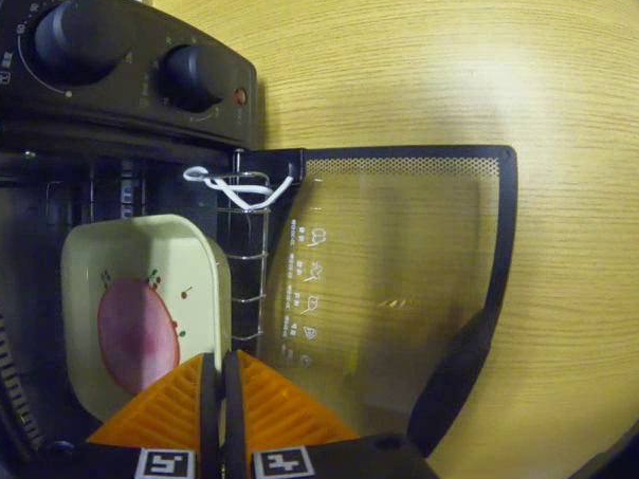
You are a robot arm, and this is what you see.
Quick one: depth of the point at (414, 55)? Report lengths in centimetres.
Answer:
Close to 17.9 cm.
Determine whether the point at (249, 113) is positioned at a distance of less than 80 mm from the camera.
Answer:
no
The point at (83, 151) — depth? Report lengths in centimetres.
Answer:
9.4 cm from the camera.
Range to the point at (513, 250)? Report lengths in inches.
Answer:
Around 6.7 in.
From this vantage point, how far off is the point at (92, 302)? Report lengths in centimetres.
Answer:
Maybe 17.6 cm.
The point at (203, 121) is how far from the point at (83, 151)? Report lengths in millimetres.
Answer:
About 61 mm.
